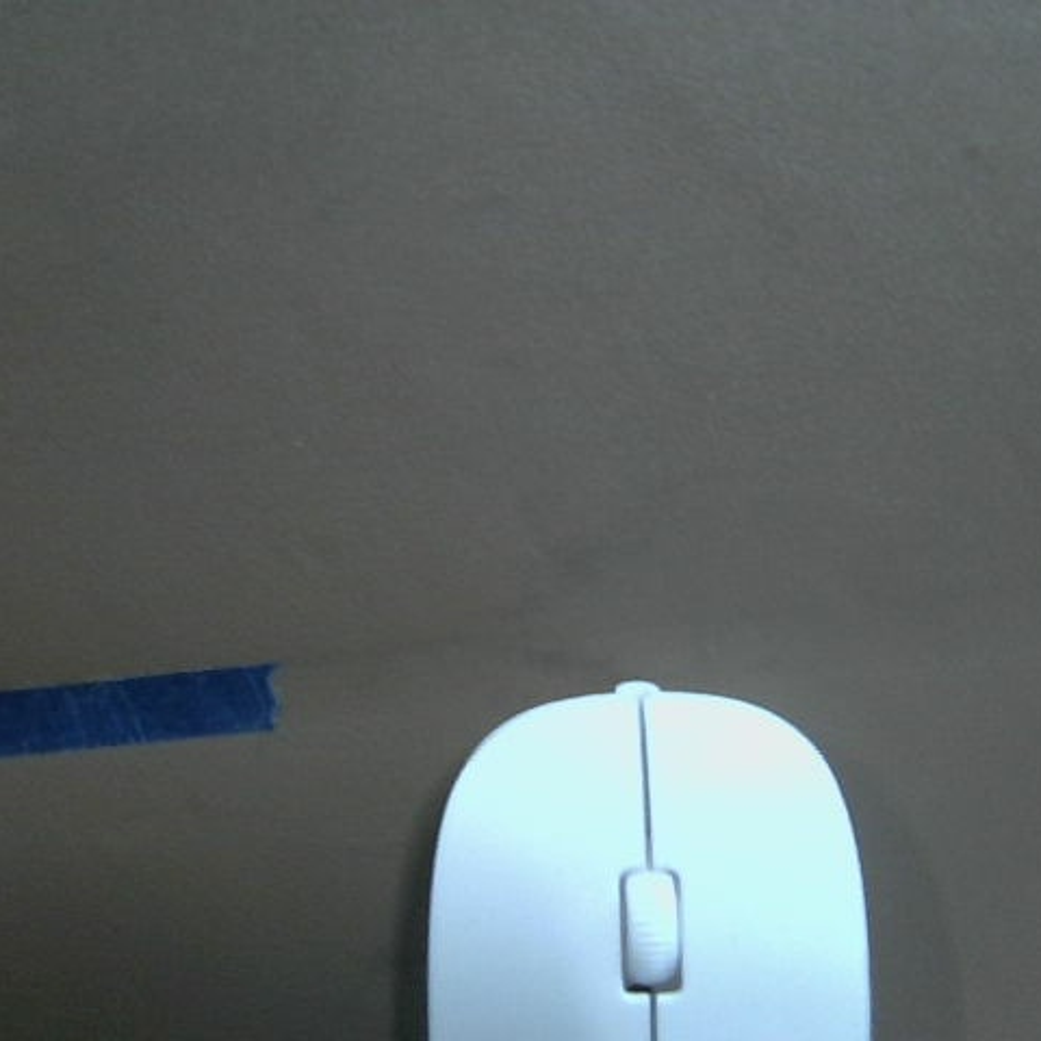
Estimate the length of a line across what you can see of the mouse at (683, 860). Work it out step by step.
Physical span ≈ 5.3 cm
Endpoints: (434, 860), (857, 860)
Apparent span = 857 - 434 = 423 px
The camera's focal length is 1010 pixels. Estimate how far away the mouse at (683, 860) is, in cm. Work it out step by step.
Depth = focal length × physical span / apparent span = 1010 × 5.3 / 423 = 12.7 cm
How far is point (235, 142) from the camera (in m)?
0.128
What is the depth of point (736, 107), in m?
0.128
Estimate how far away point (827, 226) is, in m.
0.131
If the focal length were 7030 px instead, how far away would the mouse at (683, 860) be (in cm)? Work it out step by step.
Depth = focal length × physical span / apparent span = 7030 × 5.3 / 423 = 88.1 cm
